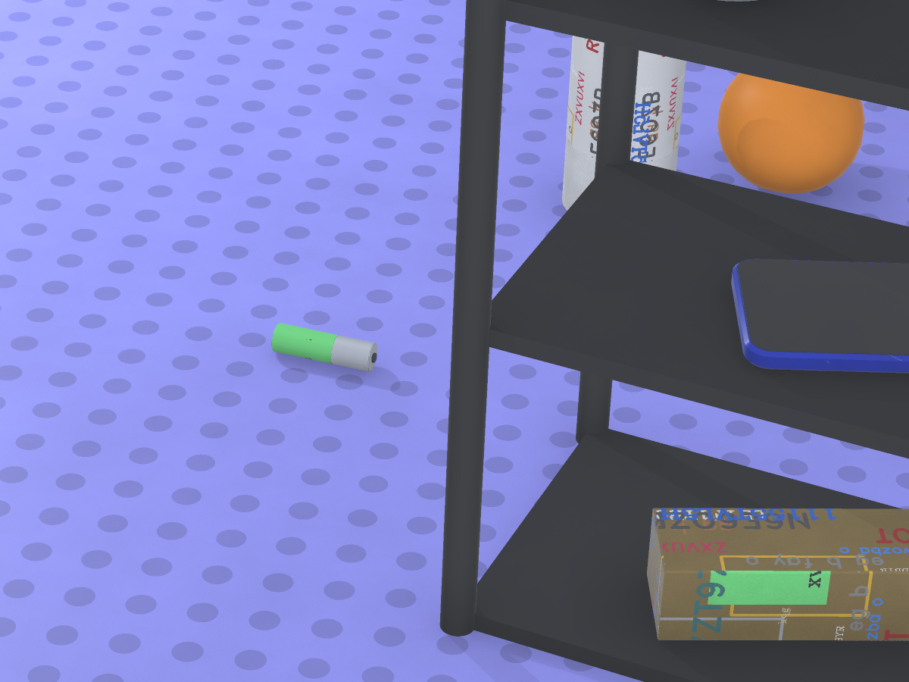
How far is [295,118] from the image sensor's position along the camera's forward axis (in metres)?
1.542

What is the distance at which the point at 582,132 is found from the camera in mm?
1430

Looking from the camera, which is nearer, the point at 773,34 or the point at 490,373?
the point at 773,34

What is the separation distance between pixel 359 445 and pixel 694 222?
8.29 inches

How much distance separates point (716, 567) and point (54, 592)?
0.926ft

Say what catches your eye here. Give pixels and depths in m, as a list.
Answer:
- battery [324,347]: 1.320 m

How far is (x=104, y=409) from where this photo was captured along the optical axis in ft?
4.225

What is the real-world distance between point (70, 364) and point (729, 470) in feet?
1.057

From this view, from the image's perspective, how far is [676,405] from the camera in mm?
1308

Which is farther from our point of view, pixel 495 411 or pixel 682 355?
pixel 495 411

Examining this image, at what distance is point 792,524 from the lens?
1.154 meters

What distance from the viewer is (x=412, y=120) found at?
5.067 ft

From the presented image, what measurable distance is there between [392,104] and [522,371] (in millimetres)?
285

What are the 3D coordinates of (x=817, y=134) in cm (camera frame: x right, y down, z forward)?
(19.2, -10.9, 144.3)

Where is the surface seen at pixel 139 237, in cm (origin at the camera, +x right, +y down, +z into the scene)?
(-16.4, -5.4, 142.4)

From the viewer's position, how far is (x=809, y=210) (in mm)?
1167

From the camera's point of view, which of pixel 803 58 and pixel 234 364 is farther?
pixel 234 364

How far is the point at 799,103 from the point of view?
1.442 meters
